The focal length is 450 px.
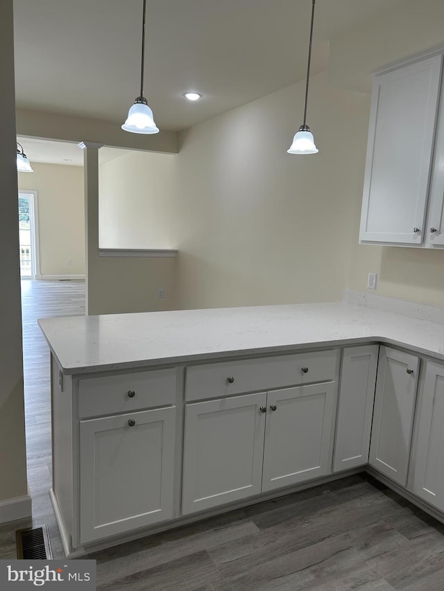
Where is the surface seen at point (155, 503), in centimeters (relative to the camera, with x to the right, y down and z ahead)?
(-28, 86, 184)

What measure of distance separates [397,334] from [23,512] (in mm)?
1986

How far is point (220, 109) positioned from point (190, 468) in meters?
3.89

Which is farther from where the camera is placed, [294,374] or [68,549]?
[294,374]

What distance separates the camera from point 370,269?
9.99 ft

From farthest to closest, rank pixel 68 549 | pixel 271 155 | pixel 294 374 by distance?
pixel 271 155 > pixel 294 374 > pixel 68 549

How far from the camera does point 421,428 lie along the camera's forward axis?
82.1 inches

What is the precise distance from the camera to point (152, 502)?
1.84 meters

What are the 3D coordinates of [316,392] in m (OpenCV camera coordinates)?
(0.45, 0.47, 2.16)

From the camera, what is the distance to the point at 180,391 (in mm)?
1821

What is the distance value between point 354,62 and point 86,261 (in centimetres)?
409

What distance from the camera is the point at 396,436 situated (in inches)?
87.4

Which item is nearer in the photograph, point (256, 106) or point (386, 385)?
point (386, 385)

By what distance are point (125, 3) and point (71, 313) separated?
16.4ft

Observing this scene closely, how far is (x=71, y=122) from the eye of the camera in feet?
17.3

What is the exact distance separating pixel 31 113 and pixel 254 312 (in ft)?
12.9

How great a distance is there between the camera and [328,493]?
234 centimetres

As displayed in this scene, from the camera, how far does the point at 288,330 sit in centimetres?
227

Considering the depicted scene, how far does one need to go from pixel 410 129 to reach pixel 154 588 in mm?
2458

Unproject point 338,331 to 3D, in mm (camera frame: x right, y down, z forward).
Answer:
(598, 186, 2301)

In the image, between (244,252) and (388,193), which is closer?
(388,193)

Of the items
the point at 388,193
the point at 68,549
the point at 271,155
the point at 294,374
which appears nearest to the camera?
the point at 68,549

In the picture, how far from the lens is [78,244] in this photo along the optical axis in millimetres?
10938
